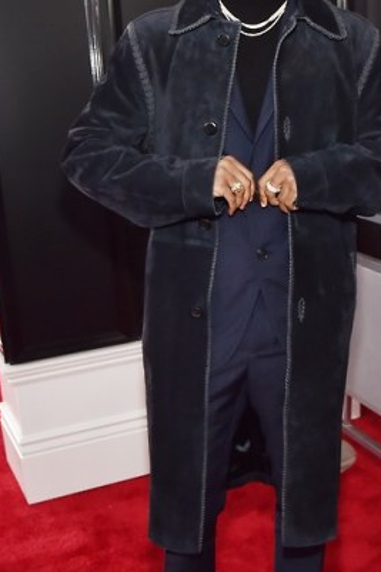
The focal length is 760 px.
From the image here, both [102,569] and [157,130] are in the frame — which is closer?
[157,130]

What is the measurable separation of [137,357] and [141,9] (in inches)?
44.5

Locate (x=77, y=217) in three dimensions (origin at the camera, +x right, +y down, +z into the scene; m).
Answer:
(-0.36, -0.22, 2.45)

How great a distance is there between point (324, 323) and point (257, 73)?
49cm

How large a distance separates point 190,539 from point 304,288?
54 cm

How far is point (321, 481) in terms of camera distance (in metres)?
1.49

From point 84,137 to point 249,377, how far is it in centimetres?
55

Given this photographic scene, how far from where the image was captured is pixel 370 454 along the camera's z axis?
272 centimetres

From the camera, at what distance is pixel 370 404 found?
2555 mm

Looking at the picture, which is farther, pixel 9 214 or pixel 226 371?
pixel 9 214

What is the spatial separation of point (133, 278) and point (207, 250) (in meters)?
1.18

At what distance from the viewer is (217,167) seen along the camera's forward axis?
129 centimetres

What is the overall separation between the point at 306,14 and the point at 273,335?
1.97ft

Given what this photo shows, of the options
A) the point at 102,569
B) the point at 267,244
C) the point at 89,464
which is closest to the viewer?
the point at 267,244

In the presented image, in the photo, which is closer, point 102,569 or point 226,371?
point 226,371

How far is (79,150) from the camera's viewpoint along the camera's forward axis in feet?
4.75

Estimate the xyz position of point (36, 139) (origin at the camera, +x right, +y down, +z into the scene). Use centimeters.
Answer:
(-47, -45, 236)

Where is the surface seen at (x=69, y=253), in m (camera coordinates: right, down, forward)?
(-0.39, -0.11, 2.48)

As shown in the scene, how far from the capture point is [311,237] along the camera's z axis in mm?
1392

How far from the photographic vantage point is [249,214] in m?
1.41

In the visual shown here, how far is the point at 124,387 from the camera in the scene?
2.64 m

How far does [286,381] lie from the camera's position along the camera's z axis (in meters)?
1.42

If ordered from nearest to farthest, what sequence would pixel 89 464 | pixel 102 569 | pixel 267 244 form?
1. pixel 267 244
2. pixel 102 569
3. pixel 89 464
